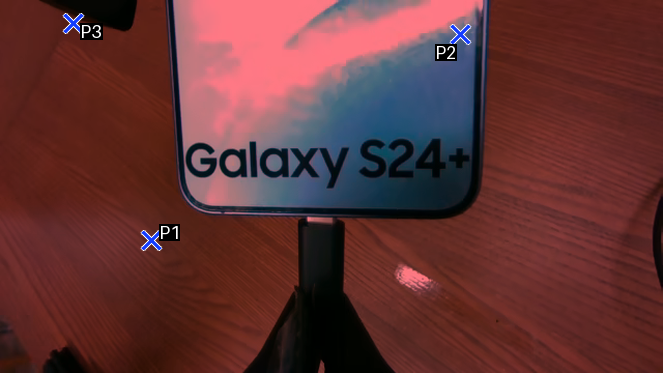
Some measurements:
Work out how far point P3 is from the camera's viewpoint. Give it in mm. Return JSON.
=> {"value_mm": 617}
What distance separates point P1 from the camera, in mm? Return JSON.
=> {"value_mm": 445}
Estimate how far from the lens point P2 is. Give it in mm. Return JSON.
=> {"value_mm": 65}
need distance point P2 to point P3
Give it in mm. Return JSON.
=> {"value_mm": 792}
